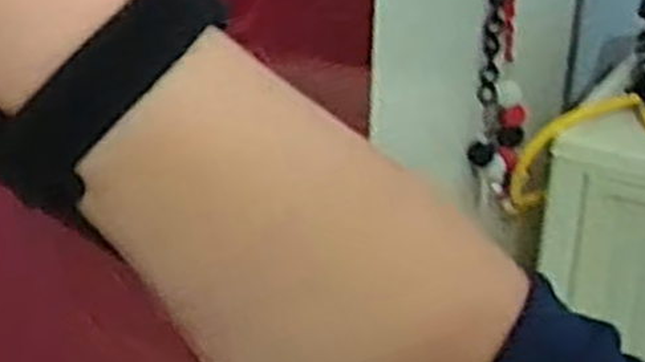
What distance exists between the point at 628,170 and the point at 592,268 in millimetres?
97

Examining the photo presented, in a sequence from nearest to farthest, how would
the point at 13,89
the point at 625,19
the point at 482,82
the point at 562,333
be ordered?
the point at 13,89
the point at 562,333
the point at 482,82
the point at 625,19

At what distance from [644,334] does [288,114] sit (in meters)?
0.74

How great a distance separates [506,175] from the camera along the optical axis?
2.983 feet

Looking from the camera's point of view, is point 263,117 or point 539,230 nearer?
point 263,117

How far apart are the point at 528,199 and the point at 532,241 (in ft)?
0.14

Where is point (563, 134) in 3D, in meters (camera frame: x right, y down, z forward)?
(0.204, -0.040, 0.898)

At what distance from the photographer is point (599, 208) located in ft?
2.95

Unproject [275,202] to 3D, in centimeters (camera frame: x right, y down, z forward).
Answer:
(-1.3, 0.6, 26.6)

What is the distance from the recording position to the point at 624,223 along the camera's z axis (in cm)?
89.8

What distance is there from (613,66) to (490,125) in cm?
23.0

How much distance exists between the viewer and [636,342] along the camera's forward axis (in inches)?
37.58

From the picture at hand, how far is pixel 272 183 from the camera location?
267 mm

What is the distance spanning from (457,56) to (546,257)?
0.654 feet

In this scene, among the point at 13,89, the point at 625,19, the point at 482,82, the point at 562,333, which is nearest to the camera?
the point at 13,89

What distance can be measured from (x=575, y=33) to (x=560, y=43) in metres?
0.02

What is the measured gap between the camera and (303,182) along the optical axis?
0.883 ft

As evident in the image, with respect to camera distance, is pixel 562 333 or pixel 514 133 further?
pixel 514 133

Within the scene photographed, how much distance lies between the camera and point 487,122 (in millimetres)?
884

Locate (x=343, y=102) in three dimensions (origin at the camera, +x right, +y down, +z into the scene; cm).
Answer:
(1.3, -5.3, 68.4)

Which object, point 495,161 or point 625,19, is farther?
point 625,19

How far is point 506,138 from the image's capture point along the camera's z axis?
0.91m

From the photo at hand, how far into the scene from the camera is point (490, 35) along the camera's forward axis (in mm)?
839
